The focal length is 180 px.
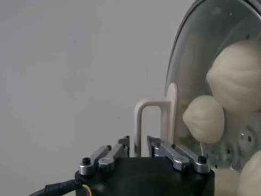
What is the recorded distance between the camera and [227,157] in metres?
0.257

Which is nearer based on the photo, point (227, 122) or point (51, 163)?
point (227, 122)

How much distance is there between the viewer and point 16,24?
1.647 ft

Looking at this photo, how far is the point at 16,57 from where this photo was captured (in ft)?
1.691

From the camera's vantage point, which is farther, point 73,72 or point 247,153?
point 73,72

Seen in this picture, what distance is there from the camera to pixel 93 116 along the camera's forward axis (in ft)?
1.775

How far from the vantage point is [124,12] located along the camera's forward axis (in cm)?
49.6

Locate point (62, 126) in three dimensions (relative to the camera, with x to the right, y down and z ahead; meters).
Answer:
(-0.215, 0.088, 0.545)

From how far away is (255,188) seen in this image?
0.137 m

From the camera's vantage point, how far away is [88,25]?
501 mm

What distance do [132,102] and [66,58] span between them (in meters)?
0.237

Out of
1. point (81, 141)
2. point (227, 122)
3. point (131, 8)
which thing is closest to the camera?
point (227, 122)

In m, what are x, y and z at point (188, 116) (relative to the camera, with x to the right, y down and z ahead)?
(0.092, 0.029, 0.277)

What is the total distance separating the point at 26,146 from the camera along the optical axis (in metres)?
0.554

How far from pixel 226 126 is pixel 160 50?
1.046ft

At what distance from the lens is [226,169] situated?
25.4 cm

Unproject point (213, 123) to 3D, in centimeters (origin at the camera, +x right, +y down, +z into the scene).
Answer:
(12.0, 3.8, 25.4)

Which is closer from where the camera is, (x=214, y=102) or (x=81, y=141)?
(x=214, y=102)

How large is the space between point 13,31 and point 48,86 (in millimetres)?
185

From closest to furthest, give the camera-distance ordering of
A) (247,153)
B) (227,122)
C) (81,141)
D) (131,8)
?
(247,153), (227,122), (131,8), (81,141)

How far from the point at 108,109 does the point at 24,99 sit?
0.261 m

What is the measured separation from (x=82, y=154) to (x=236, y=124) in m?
0.465

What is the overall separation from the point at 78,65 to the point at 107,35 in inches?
4.86
